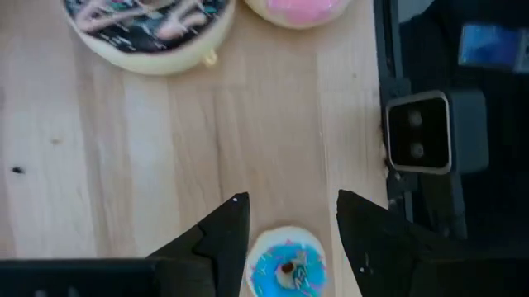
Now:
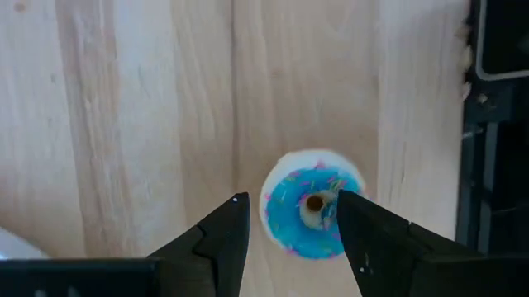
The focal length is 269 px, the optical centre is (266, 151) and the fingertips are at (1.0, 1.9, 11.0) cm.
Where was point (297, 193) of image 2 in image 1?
[274, 264]
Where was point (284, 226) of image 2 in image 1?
[266, 289]
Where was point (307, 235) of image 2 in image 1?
[284, 293]
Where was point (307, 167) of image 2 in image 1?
[279, 243]
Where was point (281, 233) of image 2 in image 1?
[264, 295]
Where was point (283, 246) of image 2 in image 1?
out of view
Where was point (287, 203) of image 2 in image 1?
[267, 273]
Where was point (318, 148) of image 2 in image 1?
[287, 225]
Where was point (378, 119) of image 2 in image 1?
[328, 199]
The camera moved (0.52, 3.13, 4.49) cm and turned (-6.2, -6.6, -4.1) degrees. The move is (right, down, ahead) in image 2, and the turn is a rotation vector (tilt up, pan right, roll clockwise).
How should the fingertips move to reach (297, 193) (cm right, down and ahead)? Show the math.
Same point in image 1: (274, 264)
Lens distortion: small
Corrected for the turn = (274, 264) rotated by (6.2, 6.6, 4.1) degrees = (297, 233)
Shift in y = 233 - 193 = 40 px
Pixels from centre = 233 - 151 = 82 px
Depth = (focal length * move down - pixels from centre * move ahead) / shift = (269 * 3.13 - 82 * 4.49) / 40 = (841.97 - 368.18) / 40 = 473.79 / 40 = 11.8 cm
Right of the camera = (x - centre x) * depth / focal length = (297 - 266) * 11.8 / 269 = 1.4 cm
Down from the camera = (y - centre y) * depth / focal length = (193 - 151) * 11.8 / 269 = 1.8 cm
From the fingertips = (right, down, depth) - fingertips = (1.4, 1.8, 11.8) - (1.0, 1.9, 11.0) = (0.4, -0.1, 0.8) cm
Between the fingers? maybe
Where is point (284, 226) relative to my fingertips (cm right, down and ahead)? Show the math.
Same point in image 1: (266, 289)
Lens distortion: small, but there's too little parallax to triangulate reliably
Estimated depth ≈ 11.4 cm
Right of the camera = (x - centre x) * depth / focal length = (284 - 266) * 11.4 / 269 = 0.8 cm
Down from the camera = (y - centre y) * depth / focal length = (226 - 151) * 11.4 / 269 = 3.2 cm
From the fingertips = (right, down, depth) - fingertips = (0.8, 3.2, 11.4) - (1.0, 1.9, 11.0) = (-0.2, 1.3, 0.4) cm
Between the fingers? maybe
